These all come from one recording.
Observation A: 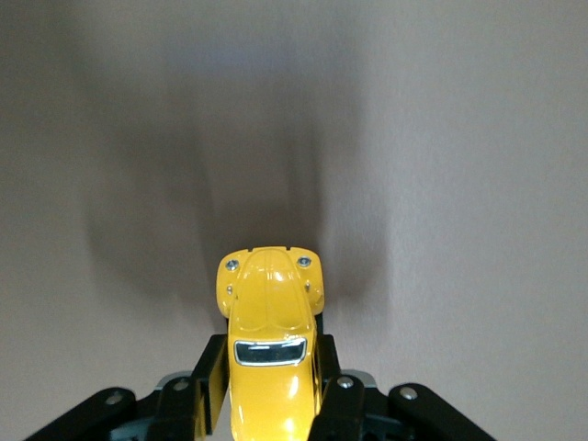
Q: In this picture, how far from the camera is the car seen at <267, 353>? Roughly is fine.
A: 130 millimeters
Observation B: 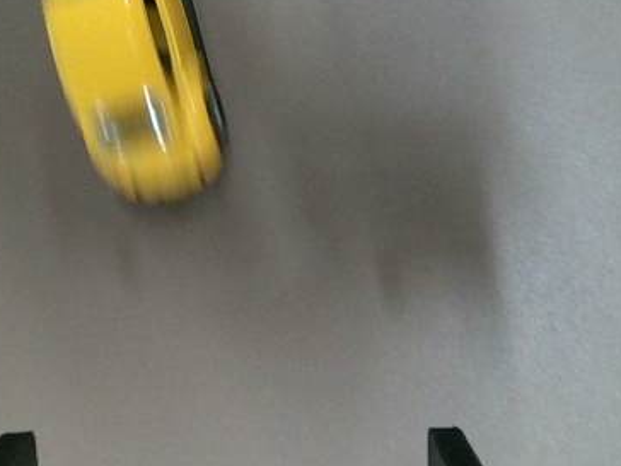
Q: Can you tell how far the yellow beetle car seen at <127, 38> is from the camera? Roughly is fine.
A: 188 millimeters
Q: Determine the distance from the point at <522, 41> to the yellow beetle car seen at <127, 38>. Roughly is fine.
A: 124 millimeters
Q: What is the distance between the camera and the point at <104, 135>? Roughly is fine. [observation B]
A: 201 millimeters
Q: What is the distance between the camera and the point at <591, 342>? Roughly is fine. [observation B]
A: 221 millimeters
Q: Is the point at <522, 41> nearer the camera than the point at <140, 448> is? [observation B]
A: yes
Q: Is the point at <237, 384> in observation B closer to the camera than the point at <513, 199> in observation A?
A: no
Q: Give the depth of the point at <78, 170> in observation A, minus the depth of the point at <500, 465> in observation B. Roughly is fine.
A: -71 millimeters
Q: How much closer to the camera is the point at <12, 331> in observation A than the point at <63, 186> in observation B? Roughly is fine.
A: 72 millimeters
